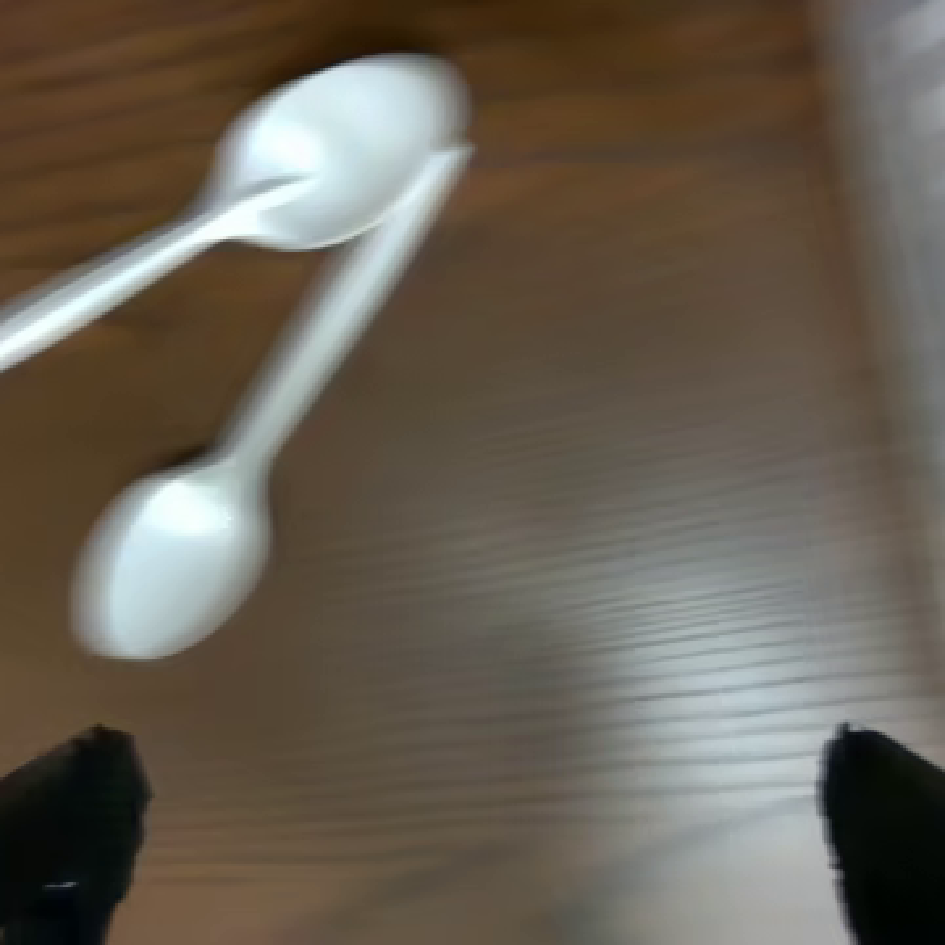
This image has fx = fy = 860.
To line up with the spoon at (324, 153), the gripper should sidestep left.
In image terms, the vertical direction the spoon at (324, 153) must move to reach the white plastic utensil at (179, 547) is down.
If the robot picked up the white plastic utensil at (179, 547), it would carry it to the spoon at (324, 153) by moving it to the right in the frame.
